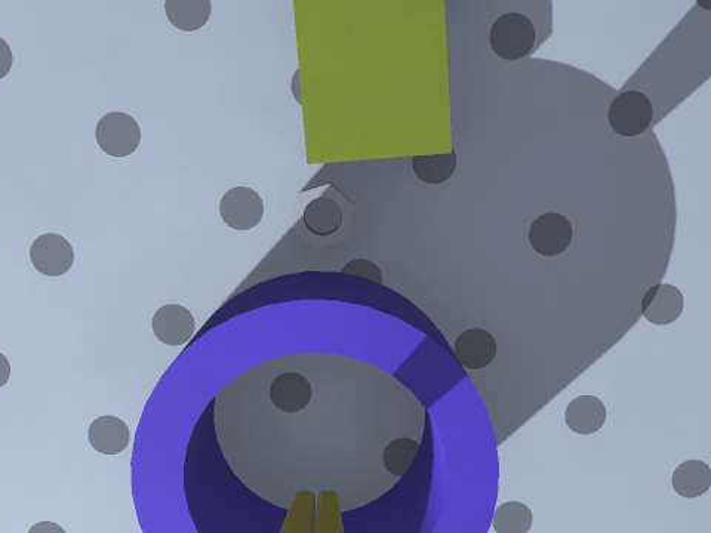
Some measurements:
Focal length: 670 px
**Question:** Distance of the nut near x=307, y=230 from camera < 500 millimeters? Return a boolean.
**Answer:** True

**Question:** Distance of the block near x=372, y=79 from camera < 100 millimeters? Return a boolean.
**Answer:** False

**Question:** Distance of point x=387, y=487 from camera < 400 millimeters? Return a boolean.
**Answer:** True

